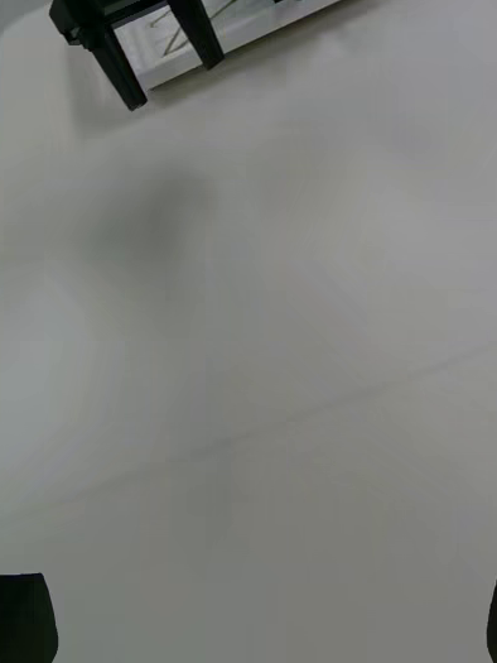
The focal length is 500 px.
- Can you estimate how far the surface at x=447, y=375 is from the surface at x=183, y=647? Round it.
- Roughly 24 centimetres.
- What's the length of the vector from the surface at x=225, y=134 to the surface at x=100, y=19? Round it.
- Roughly 19 centimetres.
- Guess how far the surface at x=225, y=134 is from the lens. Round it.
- Roughly 53 centimetres.
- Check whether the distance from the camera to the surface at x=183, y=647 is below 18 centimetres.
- No.
